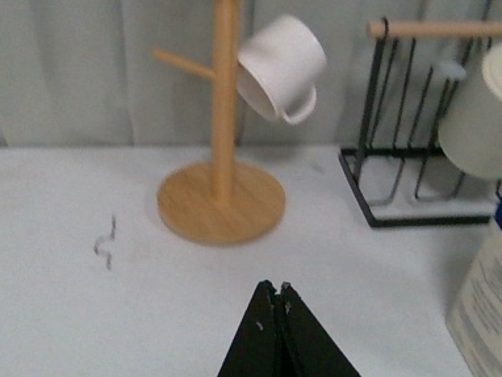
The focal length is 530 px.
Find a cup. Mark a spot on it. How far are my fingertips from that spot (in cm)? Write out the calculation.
Where the fingertips would meet: at (263, 286), depth ≈ 10.2 cm
Cup: at (283, 59), depth ≈ 43.3 cm
Forward = object depth − fingertip depth = 43.3 − 10.2 = 33.1 cm
Right of the fingertips ≈ 4.5 cm
Down from the fingertips ≈ -11.8 cm
Straight-line distance = √(forward² + right² + down²) = √(33.1² + 4.5² + (-11.8)²) = 35.4 cm
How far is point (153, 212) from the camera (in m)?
0.51
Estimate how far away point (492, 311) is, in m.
0.33
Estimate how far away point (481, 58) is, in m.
0.42
